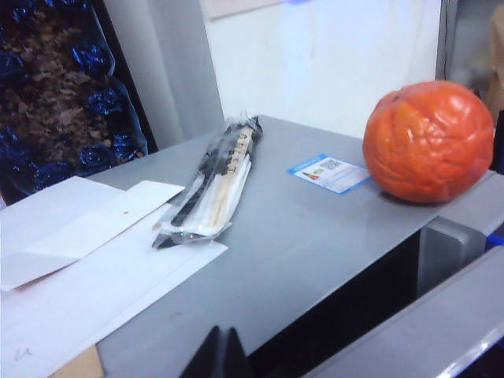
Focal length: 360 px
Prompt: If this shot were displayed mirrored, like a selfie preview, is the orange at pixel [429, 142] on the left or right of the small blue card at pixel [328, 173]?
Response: Left

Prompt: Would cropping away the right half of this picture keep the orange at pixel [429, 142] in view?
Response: No

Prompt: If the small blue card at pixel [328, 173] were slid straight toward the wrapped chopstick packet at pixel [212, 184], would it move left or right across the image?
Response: Left

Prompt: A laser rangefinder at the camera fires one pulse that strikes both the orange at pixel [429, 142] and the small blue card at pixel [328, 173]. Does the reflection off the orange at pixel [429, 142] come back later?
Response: No

